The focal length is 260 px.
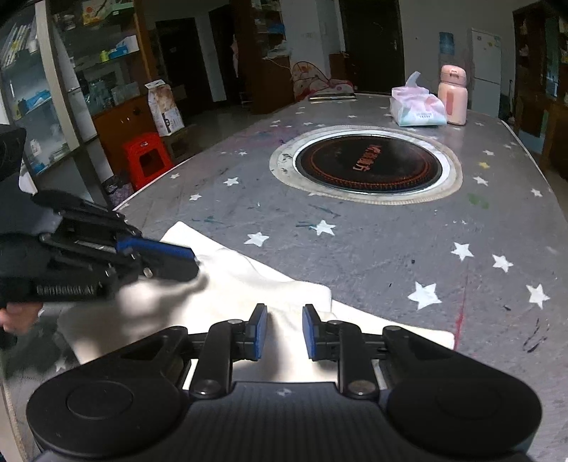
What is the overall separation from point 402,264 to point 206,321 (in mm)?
165

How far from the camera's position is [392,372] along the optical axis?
0.065 meters

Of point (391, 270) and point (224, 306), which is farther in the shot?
point (391, 270)

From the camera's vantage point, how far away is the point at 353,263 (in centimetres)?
22.3

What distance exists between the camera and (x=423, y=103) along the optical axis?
45.1cm

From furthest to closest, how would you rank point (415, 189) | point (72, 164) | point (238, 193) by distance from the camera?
point (72, 164)
point (238, 193)
point (415, 189)

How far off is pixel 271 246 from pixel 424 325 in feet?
0.509

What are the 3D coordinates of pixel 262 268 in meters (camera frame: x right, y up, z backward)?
(-0.017, -0.018, -0.212)

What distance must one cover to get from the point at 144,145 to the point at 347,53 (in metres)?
3.776

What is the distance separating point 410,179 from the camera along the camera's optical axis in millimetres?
328

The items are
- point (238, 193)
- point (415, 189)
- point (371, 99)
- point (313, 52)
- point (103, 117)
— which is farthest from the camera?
point (313, 52)

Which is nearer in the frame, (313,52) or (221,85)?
(313,52)

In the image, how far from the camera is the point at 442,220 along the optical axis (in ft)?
0.810

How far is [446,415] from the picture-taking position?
39 millimetres

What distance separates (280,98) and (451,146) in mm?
3744

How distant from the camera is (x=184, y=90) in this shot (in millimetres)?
3783

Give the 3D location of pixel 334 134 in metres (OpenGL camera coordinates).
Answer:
(0.101, 0.221, -0.486)

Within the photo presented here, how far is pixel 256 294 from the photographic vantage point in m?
0.172

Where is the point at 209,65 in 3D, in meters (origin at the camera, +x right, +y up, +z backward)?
(-1.328, 3.244, -3.821)

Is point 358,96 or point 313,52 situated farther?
point 313,52

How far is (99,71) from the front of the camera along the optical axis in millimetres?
1385

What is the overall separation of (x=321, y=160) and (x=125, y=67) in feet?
7.746

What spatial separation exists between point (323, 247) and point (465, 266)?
0.136m
